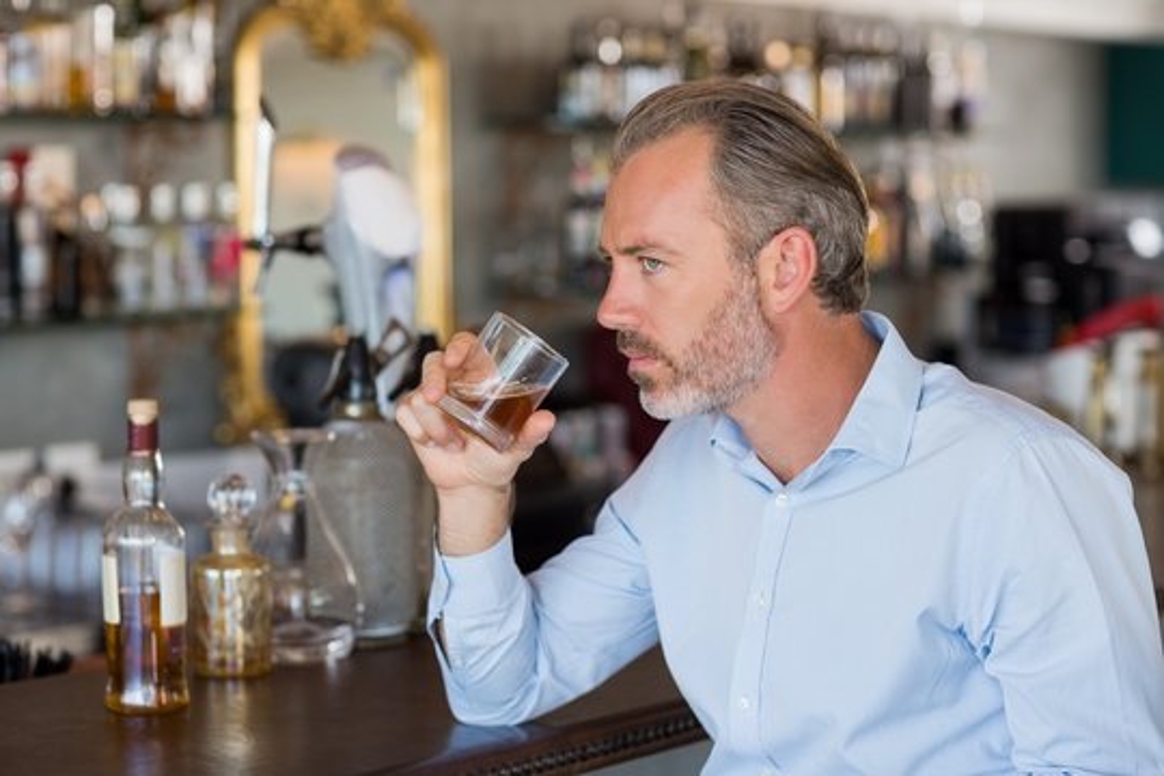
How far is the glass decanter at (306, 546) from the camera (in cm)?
244.5
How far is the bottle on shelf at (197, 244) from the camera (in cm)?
571.5
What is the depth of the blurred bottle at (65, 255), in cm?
539.5
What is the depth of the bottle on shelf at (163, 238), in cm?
567.2
